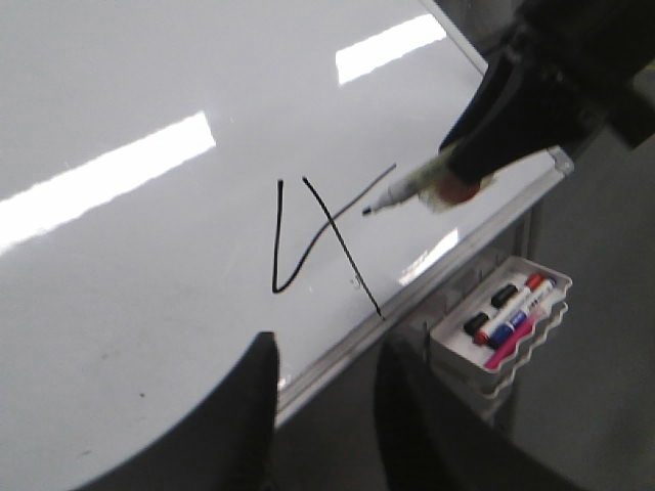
(1) Am I right that point (301, 21) is closer to the camera than point (625, 469), or not? (Y/N)
Solution: Y.
(2) Am I right that point (17, 337) is closer to the camera than point (329, 151), or not? (Y/N)
Solution: Y.
(3) Am I right that point (94, 86) is closer to the camera than point (462, 225), or not? (Y/N)
Solution: Y.
(4) Measure point (94, 86) to point (462, 225), straight line.
Solution: 34.5 cm.
